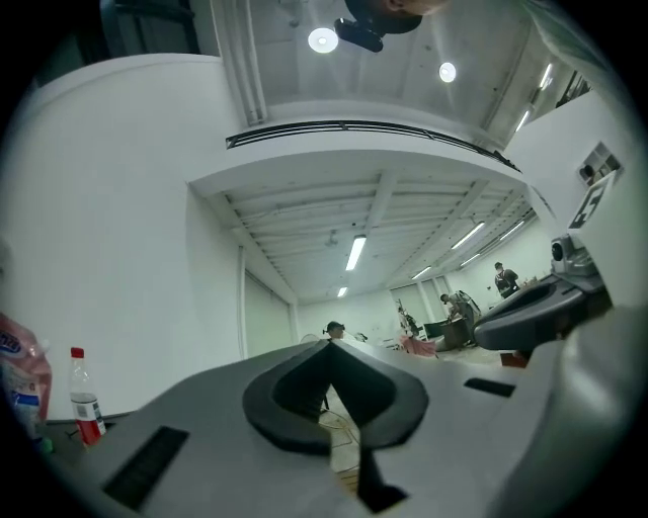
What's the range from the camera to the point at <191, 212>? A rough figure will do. About 1.05 m from the camera.
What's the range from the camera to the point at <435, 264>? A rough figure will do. About 4.97 m from the camera.
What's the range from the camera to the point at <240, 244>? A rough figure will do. About 2.01 m from the camera.
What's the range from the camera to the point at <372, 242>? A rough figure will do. About 3.11 m from the camera.
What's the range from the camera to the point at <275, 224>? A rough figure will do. About 2.12 m from the camera.
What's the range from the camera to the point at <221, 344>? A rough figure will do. About 1.18 m from the camera.
